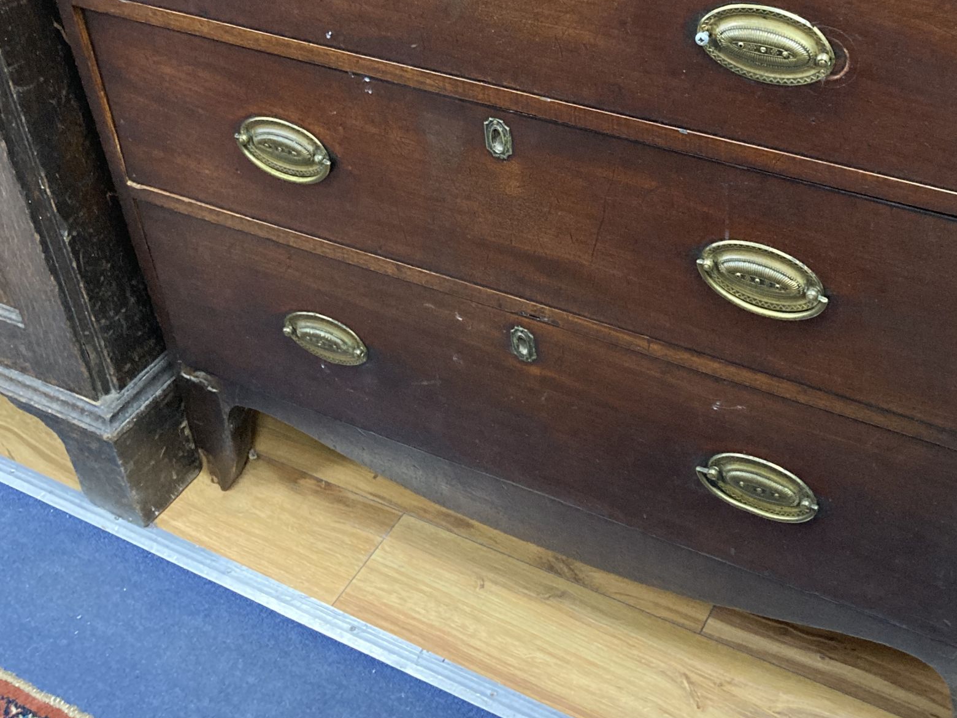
Quick one: depth of the furniture leg seen at (217,426)?
=> Around 1.85 m.
Quick one: depth of the spot at (949,500)?
=> Around 1.42 m.
Quick one: depth of the spot at (360,309)?
=> Around 1.62 m.
Quick one: depth of the spot at (555,185)?
=> Around 1.43 m.
Quick one: depth of the spot at (927,278)?
=> Around 1.32 m.
